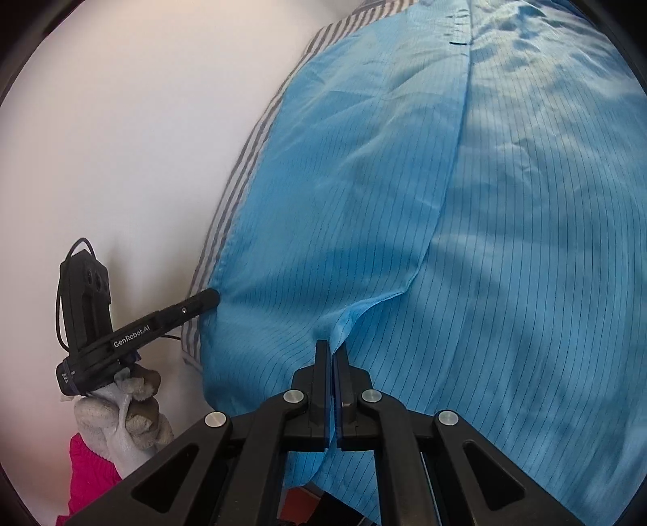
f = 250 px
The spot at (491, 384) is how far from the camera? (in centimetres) That's 9.0 centimetres.
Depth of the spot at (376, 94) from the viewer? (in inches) Looks like 7.1 inches.
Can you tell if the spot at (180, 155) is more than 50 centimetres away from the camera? No.
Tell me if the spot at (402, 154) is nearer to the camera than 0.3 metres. Yes.
